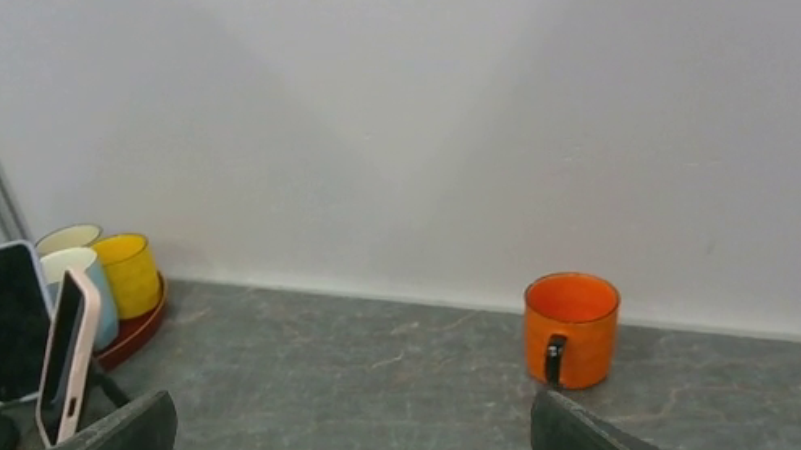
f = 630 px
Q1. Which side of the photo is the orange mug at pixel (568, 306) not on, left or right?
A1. left

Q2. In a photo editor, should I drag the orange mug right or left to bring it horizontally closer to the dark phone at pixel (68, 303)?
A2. left

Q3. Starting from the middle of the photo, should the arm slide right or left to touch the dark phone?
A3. left

